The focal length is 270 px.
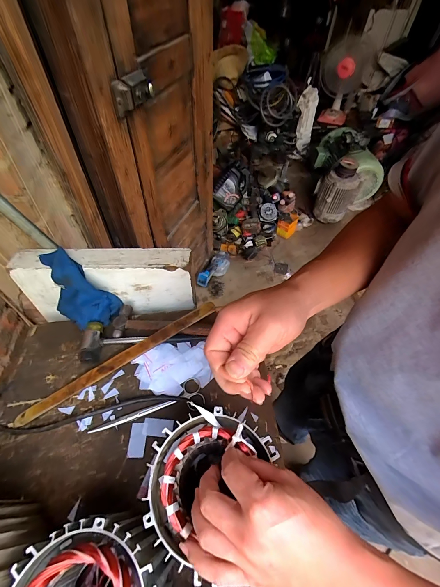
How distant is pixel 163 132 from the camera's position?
719 millimetres

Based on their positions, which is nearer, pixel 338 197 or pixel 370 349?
pixel 370 349

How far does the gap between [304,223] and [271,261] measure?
288mm

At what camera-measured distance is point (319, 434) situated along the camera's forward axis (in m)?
0.454

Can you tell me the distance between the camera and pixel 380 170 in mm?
1405

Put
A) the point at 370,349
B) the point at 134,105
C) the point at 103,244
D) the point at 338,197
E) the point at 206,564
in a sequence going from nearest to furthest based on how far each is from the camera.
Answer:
the point at 206,564
the point at 370,349
the point at 134,105
the point at 103,244
the point at 338,197

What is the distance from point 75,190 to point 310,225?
4.233 ft

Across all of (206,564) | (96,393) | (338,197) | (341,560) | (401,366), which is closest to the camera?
(341,560)

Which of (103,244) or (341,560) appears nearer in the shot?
(341,560)

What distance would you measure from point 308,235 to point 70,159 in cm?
128.5

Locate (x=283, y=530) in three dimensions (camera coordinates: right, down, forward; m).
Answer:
(0.048, 0.180, 0.204)

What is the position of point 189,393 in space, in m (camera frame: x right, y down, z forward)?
(-0.055, 0.178, 0.477)

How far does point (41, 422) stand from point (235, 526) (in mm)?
381

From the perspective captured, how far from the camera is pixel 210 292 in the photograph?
145.3cm

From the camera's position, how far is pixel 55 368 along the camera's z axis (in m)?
0.494

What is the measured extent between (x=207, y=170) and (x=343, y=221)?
1.010 metres

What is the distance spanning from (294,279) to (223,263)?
3.918ft

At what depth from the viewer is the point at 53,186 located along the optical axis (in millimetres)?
603

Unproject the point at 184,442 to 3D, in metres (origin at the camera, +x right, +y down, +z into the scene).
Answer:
(-0.040, 0.168, 0.304)

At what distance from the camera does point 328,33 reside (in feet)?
5.077

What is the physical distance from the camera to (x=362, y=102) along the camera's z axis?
1.492 metres

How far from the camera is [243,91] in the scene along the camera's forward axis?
119.8 cm

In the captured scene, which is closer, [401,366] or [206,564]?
[206,564]
